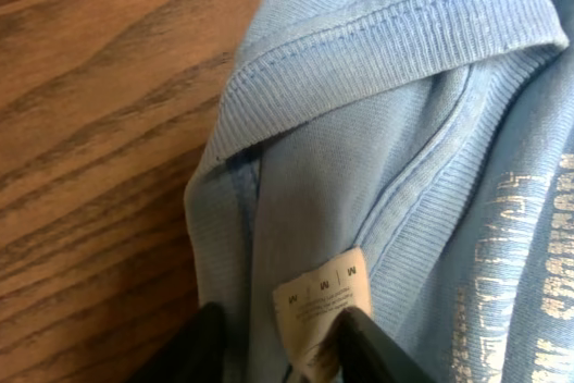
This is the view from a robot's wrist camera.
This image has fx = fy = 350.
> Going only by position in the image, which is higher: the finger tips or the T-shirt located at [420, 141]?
the T-shirt located at [420, 141]
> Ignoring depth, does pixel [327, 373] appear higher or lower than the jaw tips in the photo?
lower
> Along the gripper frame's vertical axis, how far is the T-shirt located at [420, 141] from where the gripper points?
up by 4.6cm
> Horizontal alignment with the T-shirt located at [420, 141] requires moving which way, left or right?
right
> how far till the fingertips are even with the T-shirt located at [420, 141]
1.4cm
